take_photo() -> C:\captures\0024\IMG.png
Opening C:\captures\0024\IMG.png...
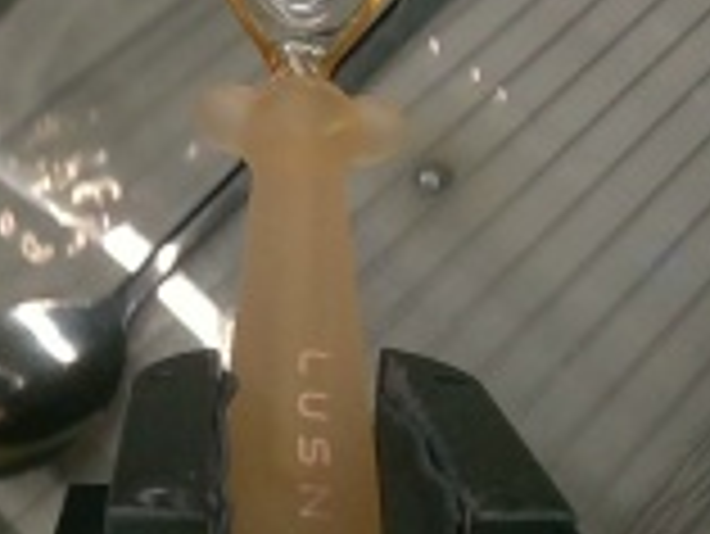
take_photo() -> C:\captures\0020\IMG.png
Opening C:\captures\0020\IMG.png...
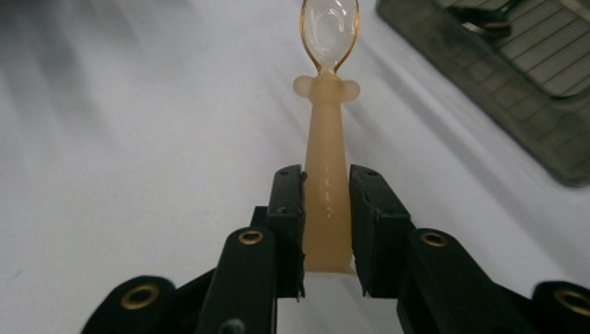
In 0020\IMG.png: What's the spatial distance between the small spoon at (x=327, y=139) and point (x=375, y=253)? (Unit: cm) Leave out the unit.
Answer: 4.0
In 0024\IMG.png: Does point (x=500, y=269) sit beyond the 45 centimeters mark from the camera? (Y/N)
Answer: N
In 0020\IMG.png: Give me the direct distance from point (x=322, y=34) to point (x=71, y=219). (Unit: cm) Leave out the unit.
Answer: 14.7
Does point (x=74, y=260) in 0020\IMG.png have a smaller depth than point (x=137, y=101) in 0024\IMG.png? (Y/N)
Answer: Y
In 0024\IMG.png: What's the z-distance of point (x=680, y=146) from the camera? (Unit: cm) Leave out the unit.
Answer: 23.0
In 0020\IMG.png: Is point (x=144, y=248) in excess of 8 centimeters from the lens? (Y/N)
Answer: Y
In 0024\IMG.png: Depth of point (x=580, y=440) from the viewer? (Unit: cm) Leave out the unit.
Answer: 19.4
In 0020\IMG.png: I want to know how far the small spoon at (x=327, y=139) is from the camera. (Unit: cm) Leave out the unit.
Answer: 9.6
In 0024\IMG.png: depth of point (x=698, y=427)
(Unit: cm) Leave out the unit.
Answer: 19.8
